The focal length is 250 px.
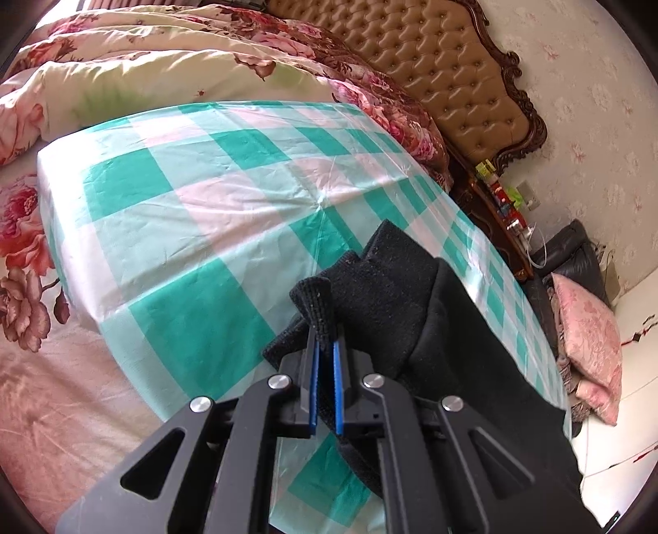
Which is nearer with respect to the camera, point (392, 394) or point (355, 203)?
point (392, 394)

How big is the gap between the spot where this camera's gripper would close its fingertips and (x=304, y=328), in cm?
1.4

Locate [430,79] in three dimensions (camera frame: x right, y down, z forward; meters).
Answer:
(0.567, -1.063, 1.029)

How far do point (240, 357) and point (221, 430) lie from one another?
5.2 cm

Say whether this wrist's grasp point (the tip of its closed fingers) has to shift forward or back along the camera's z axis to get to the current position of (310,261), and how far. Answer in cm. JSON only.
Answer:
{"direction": "forward", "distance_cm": 3.8}

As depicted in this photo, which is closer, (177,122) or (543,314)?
(177,122)

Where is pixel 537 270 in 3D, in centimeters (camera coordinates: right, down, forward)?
(112.4, 0.2, 101.9)

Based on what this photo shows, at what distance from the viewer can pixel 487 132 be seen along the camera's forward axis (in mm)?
1026

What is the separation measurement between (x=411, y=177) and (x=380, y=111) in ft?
1.290

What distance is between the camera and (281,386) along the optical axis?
74 millimetres

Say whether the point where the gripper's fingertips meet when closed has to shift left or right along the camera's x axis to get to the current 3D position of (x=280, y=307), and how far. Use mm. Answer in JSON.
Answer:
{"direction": "left", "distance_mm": 26}

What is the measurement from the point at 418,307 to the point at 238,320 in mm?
112

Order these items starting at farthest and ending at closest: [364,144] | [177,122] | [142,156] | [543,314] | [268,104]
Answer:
1. [543,314]
2. [364,144]
3. [268,104]
4. [177,122]
5. [142,156]

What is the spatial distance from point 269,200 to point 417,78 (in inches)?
57.80

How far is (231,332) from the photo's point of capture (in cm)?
11.4

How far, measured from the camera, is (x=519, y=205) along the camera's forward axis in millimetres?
1084

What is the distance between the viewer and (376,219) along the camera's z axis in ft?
0.819

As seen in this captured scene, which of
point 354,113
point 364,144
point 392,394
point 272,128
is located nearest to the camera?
point 392,394

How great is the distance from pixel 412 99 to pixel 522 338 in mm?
1101

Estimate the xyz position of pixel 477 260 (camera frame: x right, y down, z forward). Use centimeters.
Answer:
(26.9, -1.7, 40.3)

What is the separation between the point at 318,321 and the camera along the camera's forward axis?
0.114m

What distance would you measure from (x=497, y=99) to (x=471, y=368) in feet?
4.762

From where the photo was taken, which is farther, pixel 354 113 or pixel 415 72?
pixel 415 72

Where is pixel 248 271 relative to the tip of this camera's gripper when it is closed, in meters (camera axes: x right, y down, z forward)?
(-0.044, -0.034, 0.005)

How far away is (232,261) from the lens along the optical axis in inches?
5.21

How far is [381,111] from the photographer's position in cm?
64.3

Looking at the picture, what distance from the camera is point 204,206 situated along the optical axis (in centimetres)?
13.9
